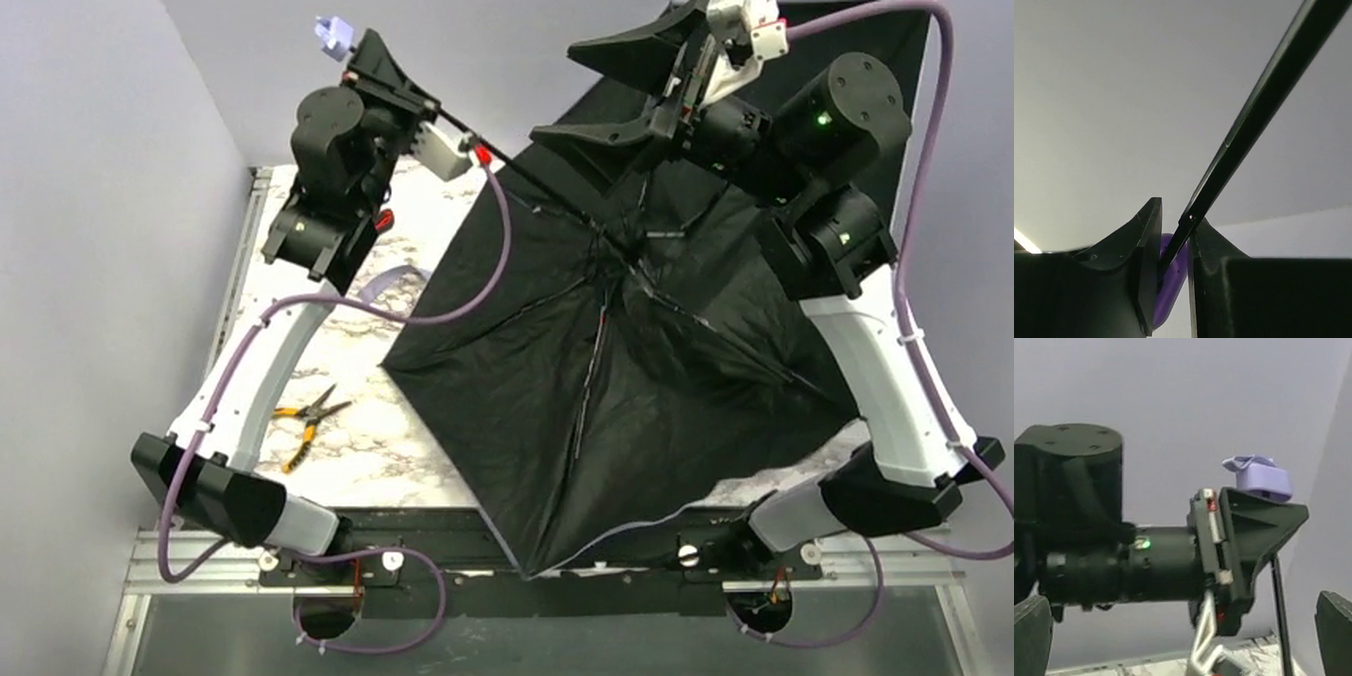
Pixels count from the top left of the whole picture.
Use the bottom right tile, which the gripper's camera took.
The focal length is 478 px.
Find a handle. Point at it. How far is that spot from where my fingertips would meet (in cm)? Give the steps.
Where the fingertips would meet: at (1183, 604), depth ≈ 14.9 cm
Handle: at (1258, 475), depth ≈ 38.6 cm
Ahead = object depth - fingertip depth = 38.6 - 14.9 = 23.7 cm
Right of the fingertips ≈ 5.1 cm
Down from the fingertips ≈ -7.3 cm
Straight-line distance = √(ahead² + right² + down²) = √(23.7² + 5.1² + (-7.3)²) = 25.3 cm
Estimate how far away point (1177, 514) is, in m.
0.845
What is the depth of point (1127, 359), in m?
0.672
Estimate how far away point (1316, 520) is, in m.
0.936
